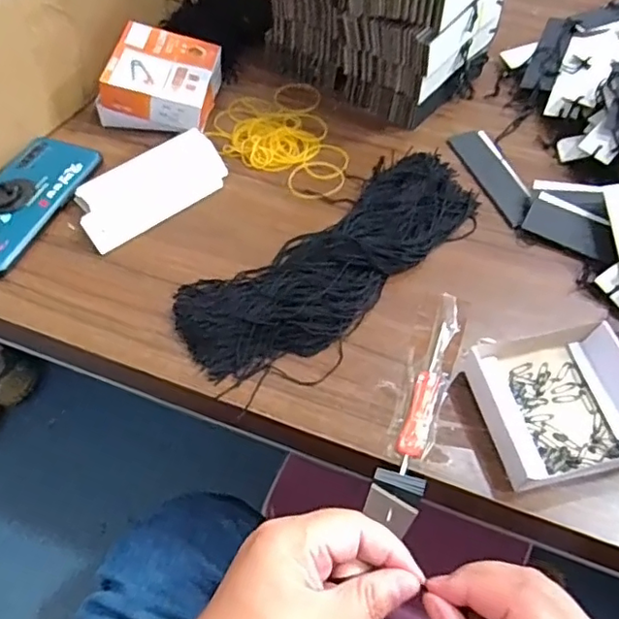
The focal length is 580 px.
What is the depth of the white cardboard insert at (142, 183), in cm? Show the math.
Edge pixels: (80, 225), (216, 149)
Physical size: about 13.9 cm
Apparent size = sqrt((216 - 80)^2 + (225 - 149)^2) = 156 px
Depth = focal length * physical size / apparent size = 580 * 13.9 / 156 = 51.7 cm
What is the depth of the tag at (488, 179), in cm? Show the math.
Edge pixels: (455, 134), (522, 223)
Physical size: about 10.4 cm
Apparent size = sqrt((522 - 455)^2 + (223 - 134)^2) = 111 px
Depth = focal length * physical size / apparent size = 580 * 10.4 / 111 = 54.3 cm
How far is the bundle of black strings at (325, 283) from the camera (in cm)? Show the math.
Edge pixels: (191, 358), (461, 185)
Physical size: about 26.1 cm
Apparent size = sqrt((461 - 191)^2 + (358 - 185)^2) = 321 px
Depth = focal length * physical size / apparent size = 580 * 26.1 / 321 = 47.2 cm
